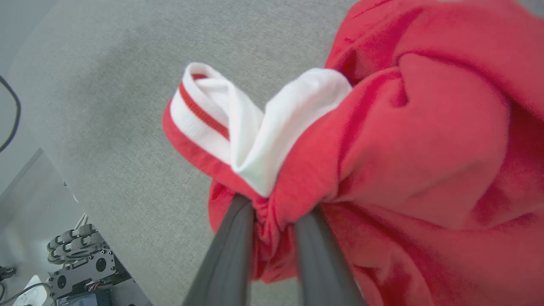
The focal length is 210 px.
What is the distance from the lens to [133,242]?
18.5 centimetres

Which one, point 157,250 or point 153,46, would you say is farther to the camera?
point 153,46

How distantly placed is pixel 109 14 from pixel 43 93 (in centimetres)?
14.2

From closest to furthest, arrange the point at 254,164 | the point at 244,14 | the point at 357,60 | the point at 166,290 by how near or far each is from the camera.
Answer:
1. the point at 254,164
2. the point at 357,60
3. the point at 166,290
4. the point at 244,14

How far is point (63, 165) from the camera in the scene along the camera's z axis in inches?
9.11

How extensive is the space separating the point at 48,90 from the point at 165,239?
0.925 ft

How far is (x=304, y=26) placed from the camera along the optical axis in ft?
0.634

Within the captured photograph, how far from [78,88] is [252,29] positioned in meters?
0.227

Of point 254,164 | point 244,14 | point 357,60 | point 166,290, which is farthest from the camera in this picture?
point 244,14

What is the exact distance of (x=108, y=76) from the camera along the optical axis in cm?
23.6

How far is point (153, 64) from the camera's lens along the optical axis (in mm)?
219

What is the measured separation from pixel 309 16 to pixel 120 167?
235 mm

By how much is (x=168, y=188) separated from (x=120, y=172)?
0.208 feet

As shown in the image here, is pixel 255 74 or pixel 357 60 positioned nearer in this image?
pixel 357 60

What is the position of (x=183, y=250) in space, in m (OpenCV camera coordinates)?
(-0.071, 0.082, 0.169)

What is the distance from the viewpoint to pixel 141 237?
0.184 meters

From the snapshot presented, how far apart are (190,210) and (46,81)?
0.997 feet

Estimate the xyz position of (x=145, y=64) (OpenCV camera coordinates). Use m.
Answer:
(-0.136, -0.095, 0.223)

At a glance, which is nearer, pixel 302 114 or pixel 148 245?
pixel 302 114

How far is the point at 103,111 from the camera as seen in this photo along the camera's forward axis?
0.227 meters

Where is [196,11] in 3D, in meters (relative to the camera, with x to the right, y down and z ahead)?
(-0.083, -0.156, 0.229)

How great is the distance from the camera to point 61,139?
0.787 ft

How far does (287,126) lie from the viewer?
0.090 metres
